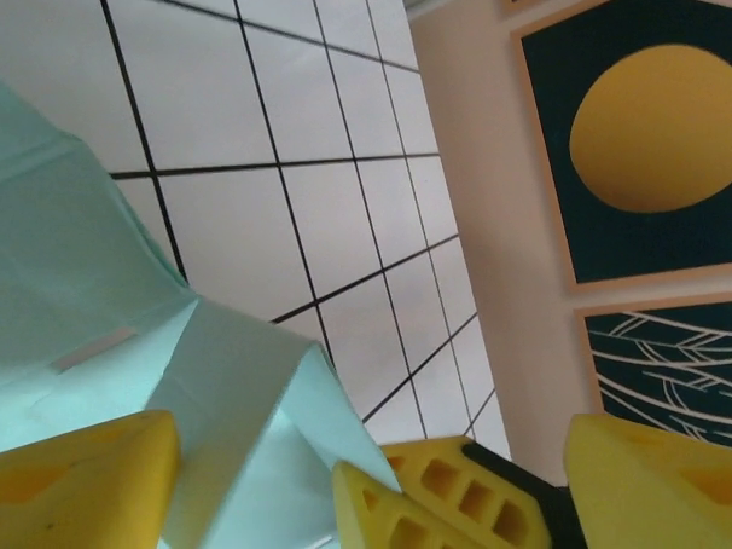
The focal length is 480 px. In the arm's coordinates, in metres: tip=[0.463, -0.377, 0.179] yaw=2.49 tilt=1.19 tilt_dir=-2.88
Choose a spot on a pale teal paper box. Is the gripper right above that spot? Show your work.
Pale teal paper box: pixel (250, 410)
Where the gripper would land: (4, 436)
Gap right in the image ≈ -0.015 m (measured in the arm's xy plane; from this camera angle, the point appears right of the landing spot)
Gap up in the image ≈ 0.005 m
Image right, in the arm's axes = (cos(yaw), sin(yaw)) = (cos(2.49), sin(2.49)) = (-0.795, 0.606)
Image up, in the arm's axes = (-sin(yaw), cos(yaw)) = (-0.606, -0.795)
Move = gap right × image right + gap up × image up = -0.015 × (-0.795, 0.606) + 0.005 × (-0.606, -0.795) = (0.009, -0.013) m
Goal = tip + move = (0.463, -0.377) + (0.009, -0.013) = (0.472, -0.390) m
Length of the move = √(0.009² + (-0.013)²) = 0.016 m
Lined up (within 0.02 m)? 0.016 < 0.02, so yes
